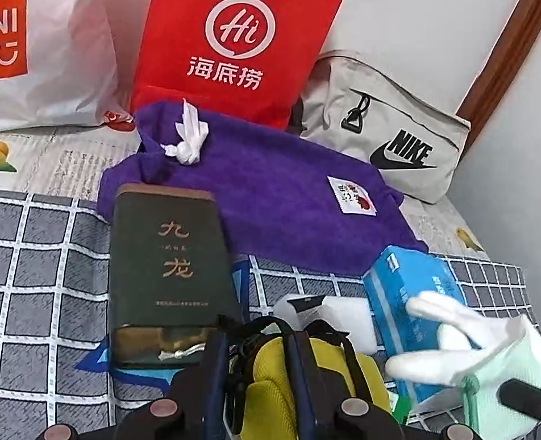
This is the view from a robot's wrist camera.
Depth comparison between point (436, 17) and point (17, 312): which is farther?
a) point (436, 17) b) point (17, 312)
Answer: a) point (436, 17)
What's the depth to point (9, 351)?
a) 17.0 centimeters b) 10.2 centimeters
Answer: a) 17.0 centimeters
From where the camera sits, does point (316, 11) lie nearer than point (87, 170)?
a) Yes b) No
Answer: b) No
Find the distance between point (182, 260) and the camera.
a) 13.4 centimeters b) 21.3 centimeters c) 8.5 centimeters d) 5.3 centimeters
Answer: b) 21.3 centimeters
